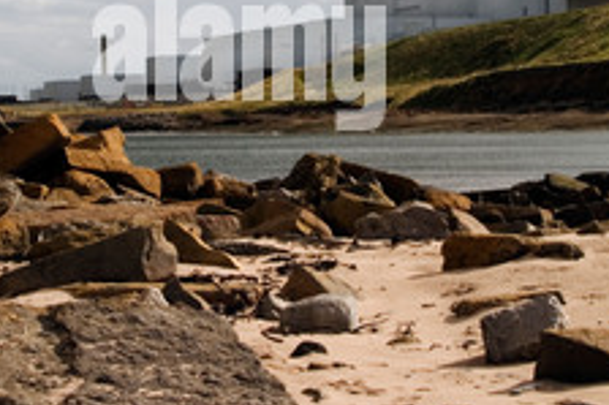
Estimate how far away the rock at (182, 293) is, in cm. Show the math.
Edge pixels: (168, 280), (209, 311)
Real span ≈ 38.8 cm
Span in the image = √((209 − 168)² + (311 − 280)²) = 51 px
Focal length ≈ 1370 px
Distance = focal length × real span ÷ span in the image = 1370 × 38.8 ÷ 51 = 1042.3 cm
